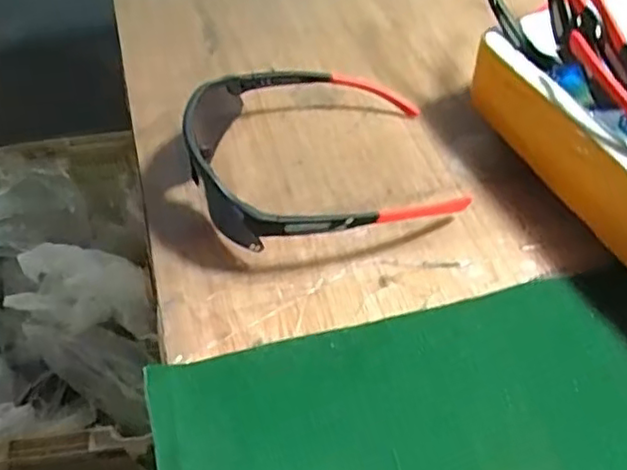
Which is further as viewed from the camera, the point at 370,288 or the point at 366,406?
the point at 370,288

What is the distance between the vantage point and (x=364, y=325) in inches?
14.66

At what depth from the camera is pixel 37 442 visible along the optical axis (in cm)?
80.7

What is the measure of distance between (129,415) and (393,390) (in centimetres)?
70.1

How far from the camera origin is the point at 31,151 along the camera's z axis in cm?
112.7

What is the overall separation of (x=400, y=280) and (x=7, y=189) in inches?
32.26

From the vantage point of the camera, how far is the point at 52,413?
3.093 ft

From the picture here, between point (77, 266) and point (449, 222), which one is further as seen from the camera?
point (77, 266)

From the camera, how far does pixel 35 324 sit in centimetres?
90.6

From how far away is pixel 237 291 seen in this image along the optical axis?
0.391m

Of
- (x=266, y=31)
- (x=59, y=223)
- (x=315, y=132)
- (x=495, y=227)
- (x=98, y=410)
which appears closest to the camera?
(x=495, y=227)

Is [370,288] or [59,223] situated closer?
[370,288]

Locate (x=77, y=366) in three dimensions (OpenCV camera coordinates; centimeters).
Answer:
(-34.4, 19.1, 93.4)

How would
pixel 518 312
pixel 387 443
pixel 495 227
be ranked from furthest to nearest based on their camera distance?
pixel 495 227, pixel 518 312, pixel 387 443

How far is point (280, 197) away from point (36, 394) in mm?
684

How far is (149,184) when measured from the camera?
45.3cm

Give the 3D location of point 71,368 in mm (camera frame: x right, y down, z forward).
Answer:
(-353, 195, 936)

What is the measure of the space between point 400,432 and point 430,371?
3.9cm

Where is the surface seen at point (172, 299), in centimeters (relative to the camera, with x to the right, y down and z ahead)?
(-8.4, 3.8, 38.3)

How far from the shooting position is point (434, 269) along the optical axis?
39.7 centimetres

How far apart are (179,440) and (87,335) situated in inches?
25.93

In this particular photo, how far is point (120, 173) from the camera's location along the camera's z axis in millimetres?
1134

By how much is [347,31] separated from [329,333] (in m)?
0.337
